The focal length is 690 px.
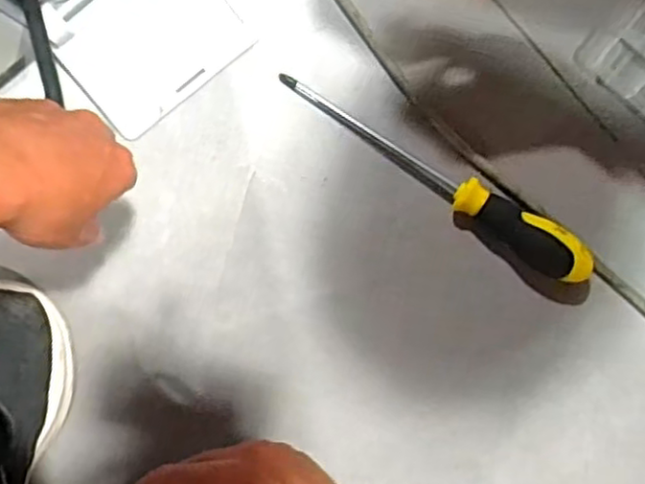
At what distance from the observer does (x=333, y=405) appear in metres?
0.493

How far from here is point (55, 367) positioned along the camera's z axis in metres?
0.478

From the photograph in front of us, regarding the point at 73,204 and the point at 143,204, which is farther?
the point at 143,204

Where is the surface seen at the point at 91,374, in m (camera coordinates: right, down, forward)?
(-0.166, 0.095, 0.497)

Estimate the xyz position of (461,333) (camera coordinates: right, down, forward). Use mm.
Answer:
(100, 65, 492)

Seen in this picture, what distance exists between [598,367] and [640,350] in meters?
0.030

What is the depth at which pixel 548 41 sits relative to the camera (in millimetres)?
482

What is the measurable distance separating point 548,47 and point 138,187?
0.305 m

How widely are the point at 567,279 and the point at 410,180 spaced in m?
0.125

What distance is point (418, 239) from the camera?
0.489 metres

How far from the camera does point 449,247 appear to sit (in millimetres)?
488

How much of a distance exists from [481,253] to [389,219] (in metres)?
0.069

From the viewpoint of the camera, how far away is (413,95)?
1.569ft

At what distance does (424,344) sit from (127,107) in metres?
0.270

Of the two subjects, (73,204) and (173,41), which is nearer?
(73,204)

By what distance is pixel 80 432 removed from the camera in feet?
1.641

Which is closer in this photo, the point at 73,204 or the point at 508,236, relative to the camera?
the point at 73,204

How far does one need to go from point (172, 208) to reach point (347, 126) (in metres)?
0.138

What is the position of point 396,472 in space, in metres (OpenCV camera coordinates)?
(0.053, 0.166, 0.495)

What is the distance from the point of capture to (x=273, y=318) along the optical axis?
0.490 m

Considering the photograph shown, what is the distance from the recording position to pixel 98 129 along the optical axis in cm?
34.5
